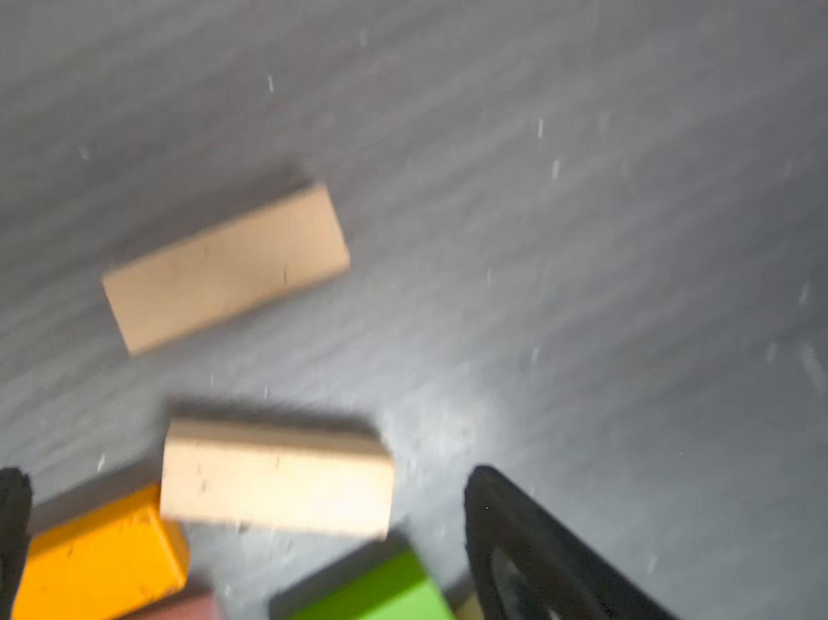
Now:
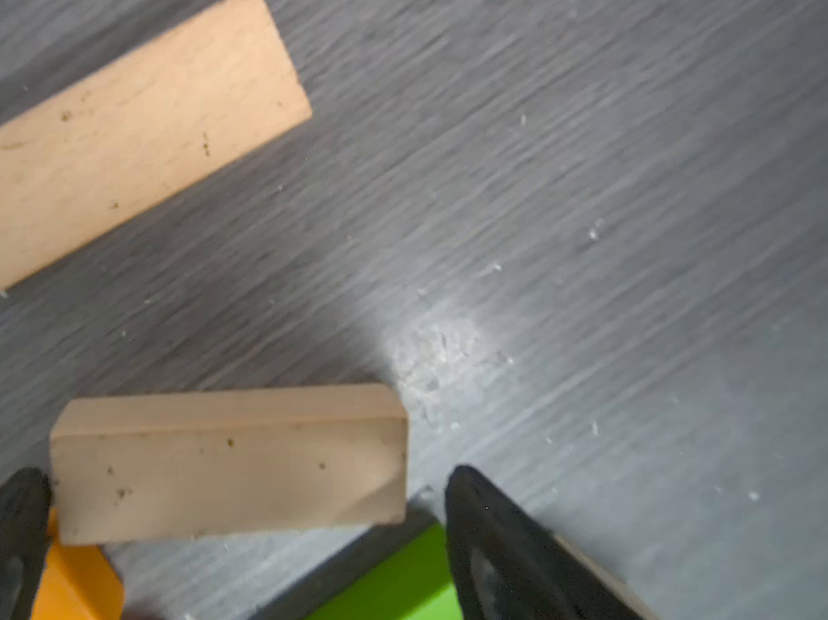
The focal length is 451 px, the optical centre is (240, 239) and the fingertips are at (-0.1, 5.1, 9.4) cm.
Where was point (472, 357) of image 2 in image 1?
[445, 429]
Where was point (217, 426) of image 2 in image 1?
[269, 450]
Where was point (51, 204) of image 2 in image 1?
[189, 298]
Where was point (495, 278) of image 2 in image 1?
[465, 376]
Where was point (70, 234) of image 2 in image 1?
[197, 316]
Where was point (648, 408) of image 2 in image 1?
[571, 486]
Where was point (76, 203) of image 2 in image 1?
[204, 299]
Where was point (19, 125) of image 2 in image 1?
[180, 251]
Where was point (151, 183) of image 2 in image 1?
[249, 291]
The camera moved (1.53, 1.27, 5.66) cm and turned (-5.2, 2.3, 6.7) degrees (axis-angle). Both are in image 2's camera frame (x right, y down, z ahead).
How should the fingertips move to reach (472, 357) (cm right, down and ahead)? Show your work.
Match in image 1: (445, 429)
Lens distortion: small
Corrected for the turn = (445, 429) rotated by (5.2, -2.3, -6.7) degrees = (435, 357)
Disparity in x = 435 - 472 = -37 px
Pixels from centre = 435 - 240 = 195 px
Depth = (focal length × move right - pixels from centre × move ahead) / disparity = (451 × 1.53 - 195 × 5.66) / (-37) = (690.03 - 1103.7) / (-37) = -413.67 / (-37) = 11.2 cm
Right of the camera ≈ 5.8 cm
Down from the camera ≈ 2.7 cm
Offset = (right, down, depth) - fingertips = (5.8, 2.7, 11.2) - (-0.1, 5.1, 9.4) = (5.9, -2.4, 1.8) cm
Would closing now pinch that exact spot? no
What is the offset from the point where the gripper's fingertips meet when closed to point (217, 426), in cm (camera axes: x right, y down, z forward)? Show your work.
Match in image 1: (269, 450)
Lens distortion: small
Corrected for the turn = (269, 450) rotated by (5.2, -2.3, -6.7) degrees = (271, 398)
Disparity in x = 271 - 217 = 54 px
Pixels from centre = 271 - 240 = 31 px
Depth = (focal length × move right - pixels from centre × move ahead) / disparity = (451 × 1.53 - 31 × 5.66) / 54 = (690.03 - 175.46) / 54 = 514.57 / 54 = 9.5 cm
Right of the camera ≈ -0.5 cm
Down from the camera ≈ 3.7 cm
Offset = (right, down, depth) - fingertips = (-0.5, 3.7, 9.5) - (-0.1, 5.1, 9.4) = (-0.4, -1.4, 0.1) cm
Would closing now pinch that exact spot? maybe
